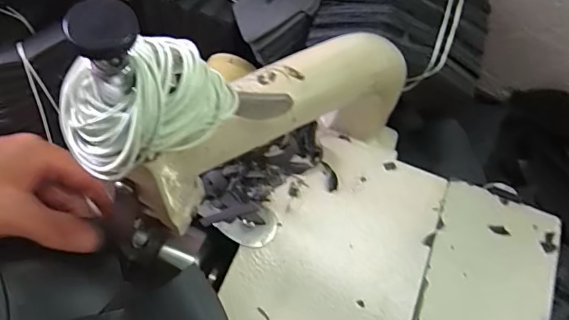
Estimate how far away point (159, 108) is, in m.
0.174
